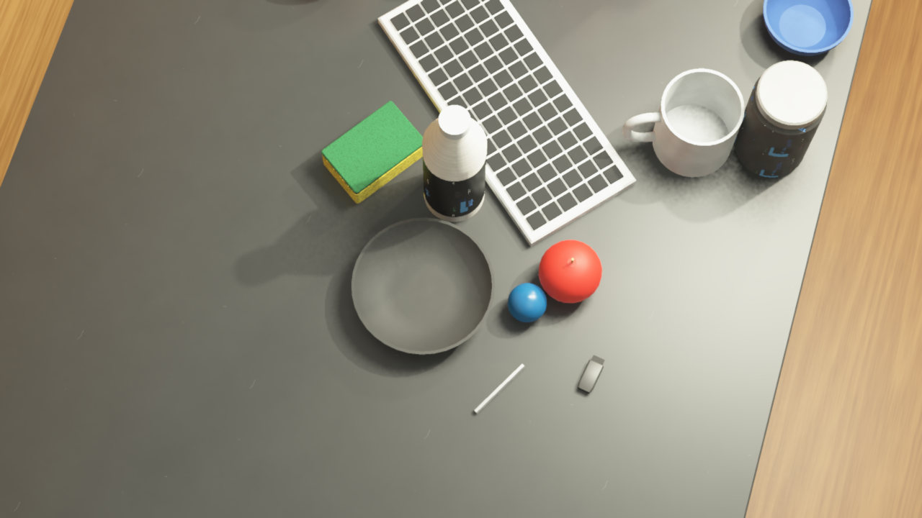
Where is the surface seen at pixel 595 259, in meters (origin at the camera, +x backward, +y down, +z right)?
(-1.892, 0.000, 0.135)

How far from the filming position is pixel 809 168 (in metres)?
1.976

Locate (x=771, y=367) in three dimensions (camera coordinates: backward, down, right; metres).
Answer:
(-1.908, 0.110, 0.314)

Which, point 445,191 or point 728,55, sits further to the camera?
point 728,55

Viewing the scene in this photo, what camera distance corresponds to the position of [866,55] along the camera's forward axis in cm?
292.2

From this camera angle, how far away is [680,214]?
1.960 metres

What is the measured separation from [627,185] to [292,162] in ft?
1.150

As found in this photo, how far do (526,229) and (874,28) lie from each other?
1198mm

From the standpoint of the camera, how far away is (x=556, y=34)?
6.639ft

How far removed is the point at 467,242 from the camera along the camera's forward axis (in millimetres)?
1924

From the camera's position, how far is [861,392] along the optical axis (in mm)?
2752

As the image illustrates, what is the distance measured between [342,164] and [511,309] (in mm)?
231

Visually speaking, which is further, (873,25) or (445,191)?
(873,25)

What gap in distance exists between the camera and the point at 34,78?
1.976 m

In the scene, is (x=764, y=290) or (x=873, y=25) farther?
(x=873, y=25)

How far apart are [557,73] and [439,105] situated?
0.129 meters

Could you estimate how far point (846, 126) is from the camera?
9.460 feet
